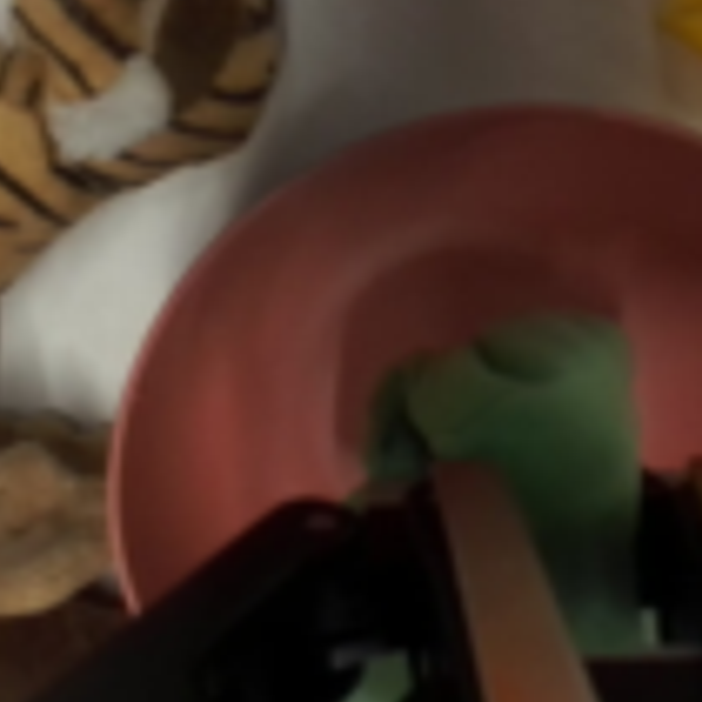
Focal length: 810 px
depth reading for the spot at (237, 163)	8.5 inches
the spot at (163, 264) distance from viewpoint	8.8 inches
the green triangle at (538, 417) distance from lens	5.0 inches
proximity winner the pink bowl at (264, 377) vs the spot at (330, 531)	The spot at (330, 531)
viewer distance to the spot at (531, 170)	7.1 inches
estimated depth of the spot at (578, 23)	8.1 inches
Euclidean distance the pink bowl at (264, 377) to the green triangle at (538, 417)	3.9 inches
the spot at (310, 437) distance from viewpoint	9.0 inches
